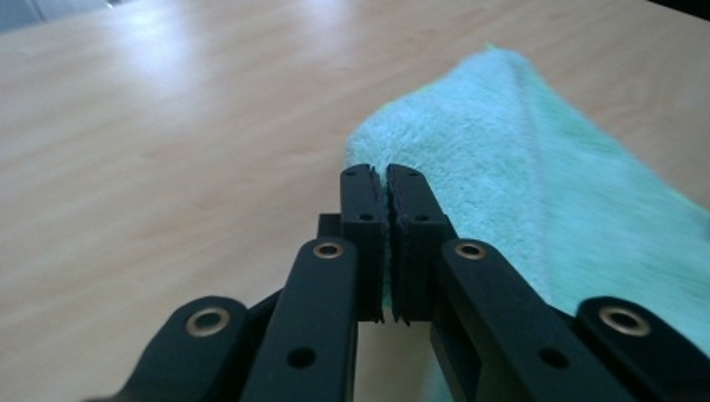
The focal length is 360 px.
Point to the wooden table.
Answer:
[168,143]

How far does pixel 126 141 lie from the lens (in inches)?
8.72

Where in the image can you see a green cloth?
[536, 183]

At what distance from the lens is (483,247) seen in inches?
3.04

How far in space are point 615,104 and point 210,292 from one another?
292mm

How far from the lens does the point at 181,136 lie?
226mm

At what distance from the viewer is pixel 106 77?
10.28 inches

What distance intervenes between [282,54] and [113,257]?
7.54 inches

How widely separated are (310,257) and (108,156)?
0.199 m

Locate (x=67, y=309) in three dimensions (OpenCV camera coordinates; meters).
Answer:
(-0.125, 0.048, 0.157)

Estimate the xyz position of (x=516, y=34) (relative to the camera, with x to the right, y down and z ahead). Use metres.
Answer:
(0.144, -0.146, 0.316)

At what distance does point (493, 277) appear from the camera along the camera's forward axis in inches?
2.65

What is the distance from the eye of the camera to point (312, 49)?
292mm

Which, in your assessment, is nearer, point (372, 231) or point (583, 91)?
point (372, 231)

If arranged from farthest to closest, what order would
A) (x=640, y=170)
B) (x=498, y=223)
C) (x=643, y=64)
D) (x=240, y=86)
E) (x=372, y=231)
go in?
1. (x=643, y=64)
2. (x=240, y=86)
3. (x=640, y=170)
4. (x=498, y=223)
5. (x=372, y=231)

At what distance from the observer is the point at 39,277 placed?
0.543ft

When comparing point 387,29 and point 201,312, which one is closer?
point 201,312

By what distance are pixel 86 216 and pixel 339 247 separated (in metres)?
0.174

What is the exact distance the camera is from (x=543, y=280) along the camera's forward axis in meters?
0.150
